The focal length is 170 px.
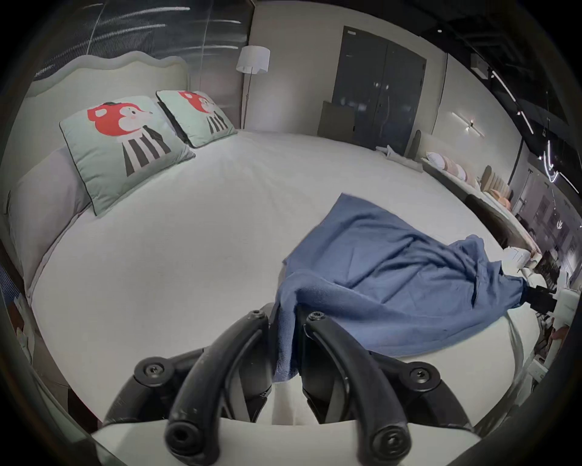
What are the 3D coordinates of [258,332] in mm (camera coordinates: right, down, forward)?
(-16, 49, 74)

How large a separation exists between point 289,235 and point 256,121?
2.68 meters

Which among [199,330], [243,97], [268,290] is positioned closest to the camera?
[199,330]

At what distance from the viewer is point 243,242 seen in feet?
0.84

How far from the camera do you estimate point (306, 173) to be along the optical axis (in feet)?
1.65

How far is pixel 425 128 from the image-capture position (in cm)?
203.9

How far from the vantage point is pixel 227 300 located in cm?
18.4

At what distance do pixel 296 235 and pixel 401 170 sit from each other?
90.3cm

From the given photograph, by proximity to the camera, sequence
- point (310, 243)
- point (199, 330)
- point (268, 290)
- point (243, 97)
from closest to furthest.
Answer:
point (199, 330) → point (268, 290) → point (310, 243) → point (243, 97)

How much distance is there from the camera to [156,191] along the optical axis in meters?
0.34

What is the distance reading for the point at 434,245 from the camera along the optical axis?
28.6 cm

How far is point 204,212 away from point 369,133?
9.637 feet

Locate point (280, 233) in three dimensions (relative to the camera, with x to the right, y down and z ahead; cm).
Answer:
(-1.8, 0.2, 28.0)

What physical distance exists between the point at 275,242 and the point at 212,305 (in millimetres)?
131

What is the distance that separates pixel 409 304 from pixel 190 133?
0.95 m

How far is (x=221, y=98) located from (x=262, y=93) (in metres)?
0.74

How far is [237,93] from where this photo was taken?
187.6 cm

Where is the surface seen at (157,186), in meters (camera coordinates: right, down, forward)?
(-0.361, -0.124, 0.362)

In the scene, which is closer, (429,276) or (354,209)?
(429,276)

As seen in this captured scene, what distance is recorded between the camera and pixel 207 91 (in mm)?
1280

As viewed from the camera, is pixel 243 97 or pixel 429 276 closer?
pixel 429 276

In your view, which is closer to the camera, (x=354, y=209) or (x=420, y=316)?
(x=420, y=316)

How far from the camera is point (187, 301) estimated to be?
0.564ft
